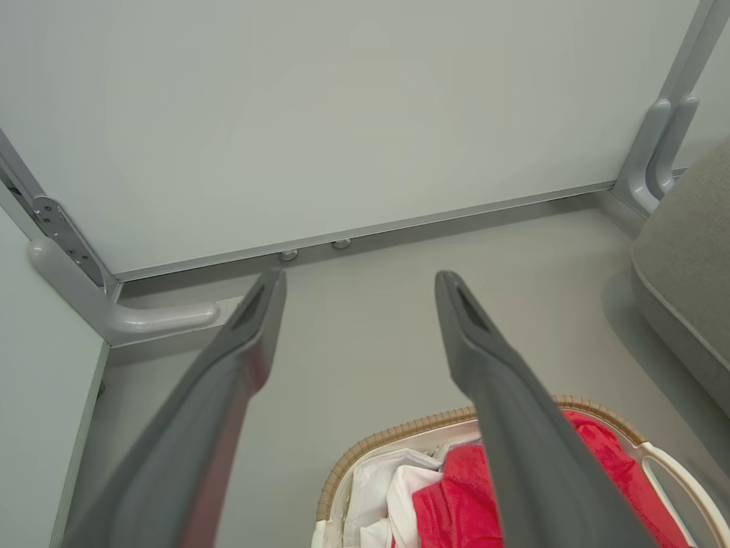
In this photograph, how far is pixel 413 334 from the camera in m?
0.592

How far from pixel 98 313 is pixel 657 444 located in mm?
724

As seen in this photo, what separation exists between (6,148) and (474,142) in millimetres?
630

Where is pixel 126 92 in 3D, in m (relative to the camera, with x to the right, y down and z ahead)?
(-0.276, -0.212, 0.410)

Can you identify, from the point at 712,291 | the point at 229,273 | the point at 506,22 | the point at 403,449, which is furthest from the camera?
the point at 229,273

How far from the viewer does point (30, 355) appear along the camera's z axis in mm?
359

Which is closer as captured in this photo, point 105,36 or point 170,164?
point 105,36

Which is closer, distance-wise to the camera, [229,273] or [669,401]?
[669,401]

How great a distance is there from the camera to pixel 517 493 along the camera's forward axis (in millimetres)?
64

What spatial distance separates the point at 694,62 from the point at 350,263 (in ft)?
2.150

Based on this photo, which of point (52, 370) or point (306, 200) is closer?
point (52, 370)

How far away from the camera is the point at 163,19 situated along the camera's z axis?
371 millimetres

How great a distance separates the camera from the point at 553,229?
749 mm

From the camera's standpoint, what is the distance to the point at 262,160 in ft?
1.689

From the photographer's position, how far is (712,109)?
2.169ft

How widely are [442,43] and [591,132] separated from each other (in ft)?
1.093

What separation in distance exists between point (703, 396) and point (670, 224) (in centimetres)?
25.0

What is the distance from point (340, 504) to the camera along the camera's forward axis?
322 millimetres

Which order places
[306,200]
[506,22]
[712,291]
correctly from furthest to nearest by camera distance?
[306,200] → [506,22] → [712,291]

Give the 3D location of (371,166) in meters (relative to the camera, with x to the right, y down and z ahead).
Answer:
(0.012, -0.166, 0.568)

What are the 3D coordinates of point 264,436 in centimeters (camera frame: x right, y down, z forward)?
(-13.1, 21.3, 49.1)

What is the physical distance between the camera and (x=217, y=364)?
0.242ft

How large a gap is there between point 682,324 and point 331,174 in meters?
0.497
